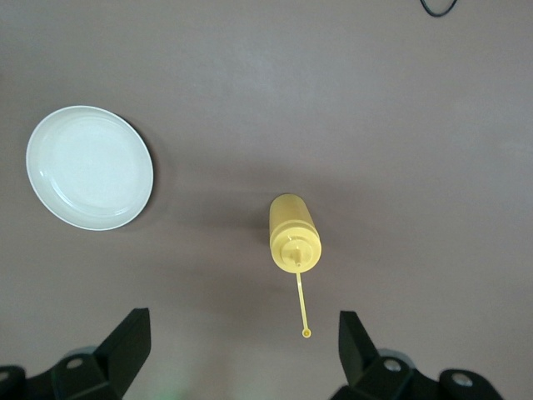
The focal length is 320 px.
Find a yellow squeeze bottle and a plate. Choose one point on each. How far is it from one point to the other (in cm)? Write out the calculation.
Yellow squeeze bottle: pixel (295, 239), depth ~ 38.1 cm
Plate: pixel (89, 167), depth ~ 52.3 cm
Difference in the image plane ~ 33.9 cm
Depth difference = 52.3 - 38.1 = 14.2 cm
Distance = sqrt(difference in the image plane**2 + depth difference**2) = sqrt(33.9**2 + 14.2**2) = 36.8 cm
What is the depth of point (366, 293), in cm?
58.9
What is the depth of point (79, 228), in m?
0.555
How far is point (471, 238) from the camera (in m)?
0.562
